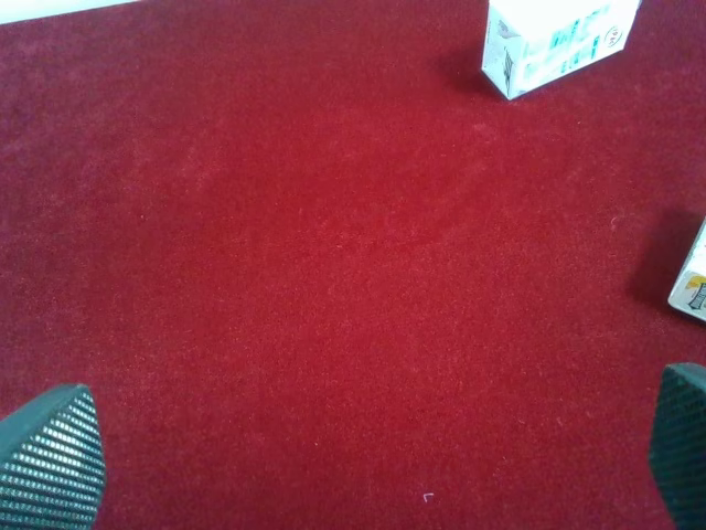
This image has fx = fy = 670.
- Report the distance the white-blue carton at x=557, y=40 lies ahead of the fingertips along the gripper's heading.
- 409mm
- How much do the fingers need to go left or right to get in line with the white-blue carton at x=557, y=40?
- right: 145mm
